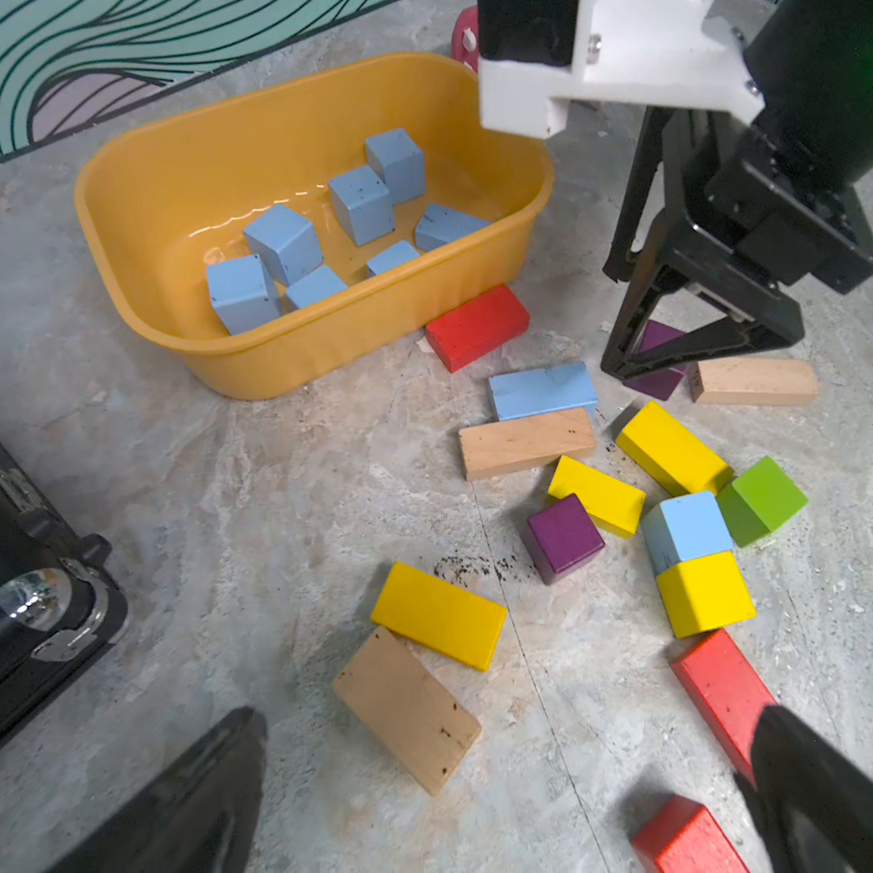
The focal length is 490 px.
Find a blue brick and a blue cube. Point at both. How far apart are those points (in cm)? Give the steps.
Blue brick: pixel (552, 389), depth ≈ 28.9 cm
Blue cube: pixel (359, 189), depth ≈ 31.8 cm
Difference across the image ≈ 17.6 cm
Depth difference = 31.8 - 28.9 = 2.9 cm
Straight-line distance = √(difference across the image² + depth difference²) = √(17.6² + 2.9²) = 17.8 cm
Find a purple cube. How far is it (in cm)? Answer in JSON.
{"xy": [562, 540], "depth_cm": 23.6}
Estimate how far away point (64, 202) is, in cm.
33.9
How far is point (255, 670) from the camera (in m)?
0.230
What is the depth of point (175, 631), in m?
0.234
